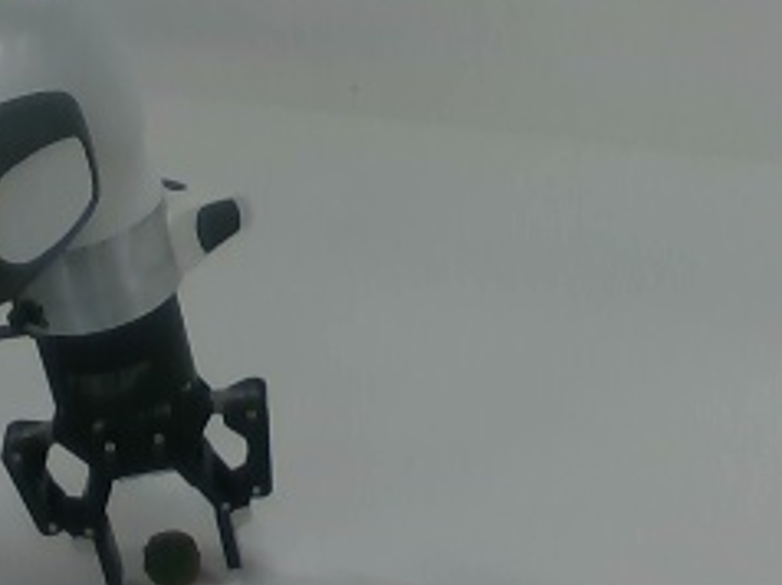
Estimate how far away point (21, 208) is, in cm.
85.9
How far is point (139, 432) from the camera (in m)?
1.023
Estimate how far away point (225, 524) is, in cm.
105.1
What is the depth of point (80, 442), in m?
1.024
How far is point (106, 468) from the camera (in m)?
1.025
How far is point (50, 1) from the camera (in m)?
0.890
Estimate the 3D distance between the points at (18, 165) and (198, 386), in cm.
21.9
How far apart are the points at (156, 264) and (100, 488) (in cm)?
13.9
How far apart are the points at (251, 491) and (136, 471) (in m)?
0.061
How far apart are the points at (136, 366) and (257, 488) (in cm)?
10.8
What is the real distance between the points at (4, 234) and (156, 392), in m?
0.166
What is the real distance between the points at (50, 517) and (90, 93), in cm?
25.4
